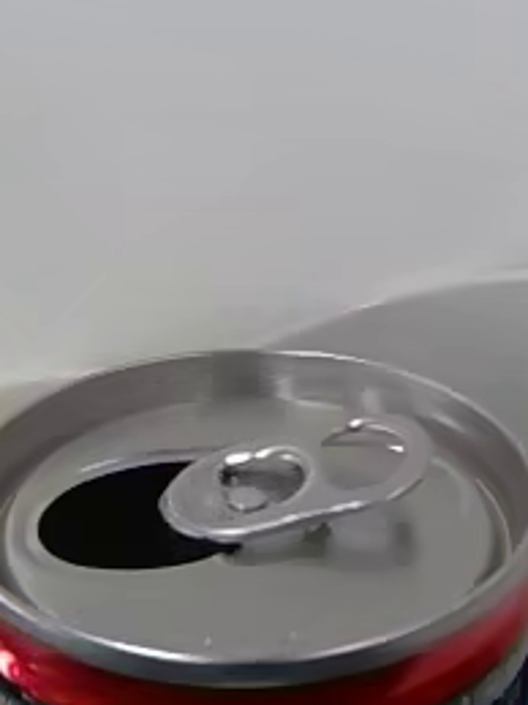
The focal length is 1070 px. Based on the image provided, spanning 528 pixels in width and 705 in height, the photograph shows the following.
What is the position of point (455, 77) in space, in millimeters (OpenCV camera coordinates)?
(77, -110, 421)

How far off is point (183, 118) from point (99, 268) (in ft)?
0.286

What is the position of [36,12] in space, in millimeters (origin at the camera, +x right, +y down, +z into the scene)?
(-101, -151, 461)

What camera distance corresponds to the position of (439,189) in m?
0.442

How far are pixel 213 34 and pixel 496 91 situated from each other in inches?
4.74

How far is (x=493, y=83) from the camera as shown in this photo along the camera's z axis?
16.44 inches

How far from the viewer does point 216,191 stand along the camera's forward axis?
47.2 cm

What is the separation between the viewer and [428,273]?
459mm

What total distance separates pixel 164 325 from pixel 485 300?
5.97 inches

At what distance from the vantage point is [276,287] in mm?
482

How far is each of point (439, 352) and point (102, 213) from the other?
167 millimetres

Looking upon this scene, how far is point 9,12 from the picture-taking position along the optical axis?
0.465 meters

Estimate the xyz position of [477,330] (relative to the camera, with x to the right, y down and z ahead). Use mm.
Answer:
(89, -10, 449)

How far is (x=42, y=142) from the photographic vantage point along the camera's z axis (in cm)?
48.6

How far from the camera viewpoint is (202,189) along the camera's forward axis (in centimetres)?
47.3

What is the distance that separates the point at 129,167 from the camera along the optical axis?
0.479m
